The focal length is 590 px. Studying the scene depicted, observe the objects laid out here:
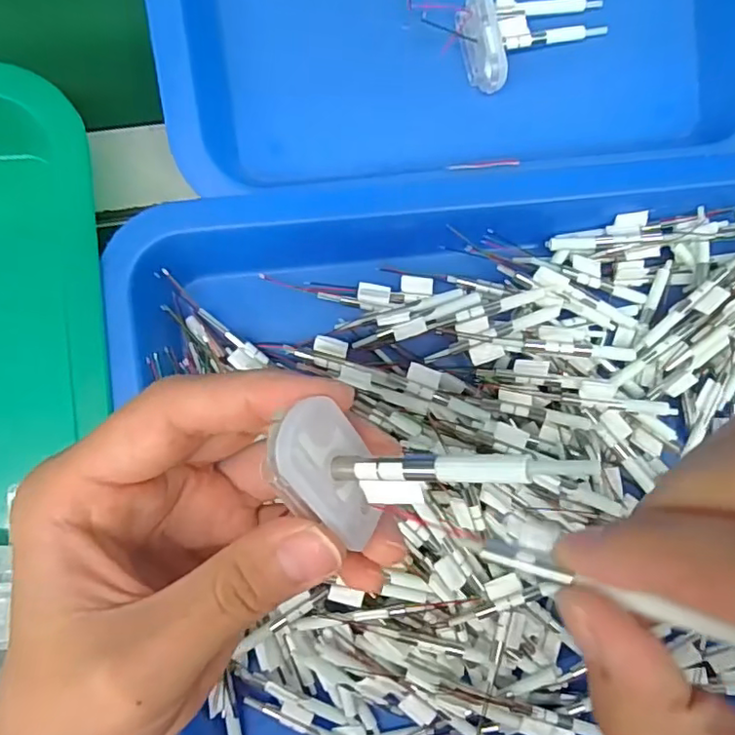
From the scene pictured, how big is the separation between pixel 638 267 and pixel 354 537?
205 mm

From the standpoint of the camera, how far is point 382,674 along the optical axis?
24.2cm

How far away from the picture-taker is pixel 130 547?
15.3 centimetres

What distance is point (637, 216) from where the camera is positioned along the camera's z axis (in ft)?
0.858

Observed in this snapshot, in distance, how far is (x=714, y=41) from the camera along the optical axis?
10.66 inches

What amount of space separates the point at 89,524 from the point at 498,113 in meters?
0.243

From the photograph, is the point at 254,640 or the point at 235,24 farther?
the point at 235,24

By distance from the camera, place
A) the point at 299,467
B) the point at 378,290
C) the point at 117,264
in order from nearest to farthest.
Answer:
the point at 299,467, the point at 117,264, the point at 378,290

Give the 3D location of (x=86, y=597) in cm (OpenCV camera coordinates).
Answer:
(-6.4, 5.2, 13.4)

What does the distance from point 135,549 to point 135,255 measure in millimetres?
128

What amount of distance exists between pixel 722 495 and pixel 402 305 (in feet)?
0.582

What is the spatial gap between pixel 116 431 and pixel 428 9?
9.18 inches

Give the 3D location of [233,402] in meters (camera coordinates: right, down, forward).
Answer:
(-0.030, 0.008, 0.135)

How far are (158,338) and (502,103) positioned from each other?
187 millimetres

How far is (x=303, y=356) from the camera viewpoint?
25.9 cm

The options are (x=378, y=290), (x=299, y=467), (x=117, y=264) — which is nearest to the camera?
(x=299, y=467)

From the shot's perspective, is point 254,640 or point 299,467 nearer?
point 299,467

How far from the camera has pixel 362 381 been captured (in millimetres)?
251

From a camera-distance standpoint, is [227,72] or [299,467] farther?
[227,72]

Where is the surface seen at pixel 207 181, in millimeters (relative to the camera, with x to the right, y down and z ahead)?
(-65, -75, 248)

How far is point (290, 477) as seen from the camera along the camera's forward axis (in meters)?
0.121

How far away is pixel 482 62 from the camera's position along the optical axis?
265 millimetres

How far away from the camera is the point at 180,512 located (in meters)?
0.160
